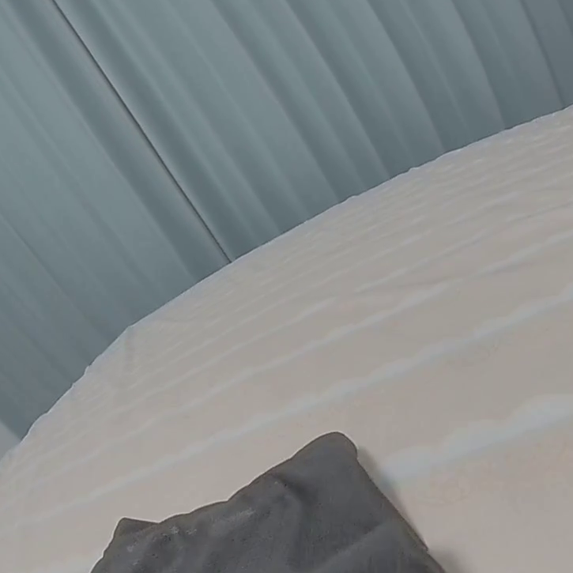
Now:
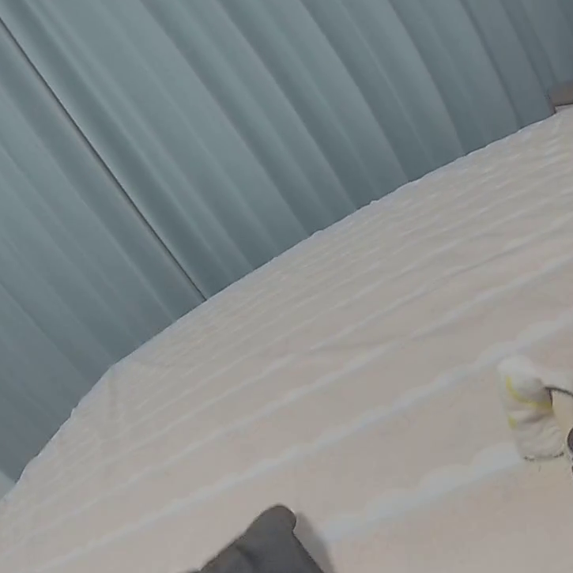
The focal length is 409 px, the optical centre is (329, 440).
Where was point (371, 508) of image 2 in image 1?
[453, 442]
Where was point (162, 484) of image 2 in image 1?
[181, 427]
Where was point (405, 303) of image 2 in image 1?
[466, 247]
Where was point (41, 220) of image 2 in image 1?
[66, 177]
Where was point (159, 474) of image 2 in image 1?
[178, 418]
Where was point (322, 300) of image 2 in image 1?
[365, 250]
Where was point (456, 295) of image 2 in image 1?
[525, 237]
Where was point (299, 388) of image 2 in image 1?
[345, 326]
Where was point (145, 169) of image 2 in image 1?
[175, 128]
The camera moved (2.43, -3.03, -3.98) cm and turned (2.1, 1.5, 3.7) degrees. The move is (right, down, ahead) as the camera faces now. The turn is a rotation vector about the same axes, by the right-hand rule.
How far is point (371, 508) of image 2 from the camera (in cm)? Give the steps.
Match in image 1: (453, 442)
Lens distortion: small
With the camera's turn undone = (453, 442) rotated by (-2.1, -1.5, -3.7) degrees = (442, 449)
Disparity in x = 442 - 371 = 71 px
Pixels from centre = 442 - 329 = 113 px
Depth = (focal length * move right - pixels from centre * move ahead) / disparity = (409 * 2.43 - 113 * (-3.98)) / 71 = (993.87 - (-449.74)) / 71 = 1443.61 / 71 = 20.3 cm
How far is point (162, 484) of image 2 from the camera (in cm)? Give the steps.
Match in image 1: (181, 427)
Lens distortion: too large to triangulate
Depth by eye: about 35.2 cm
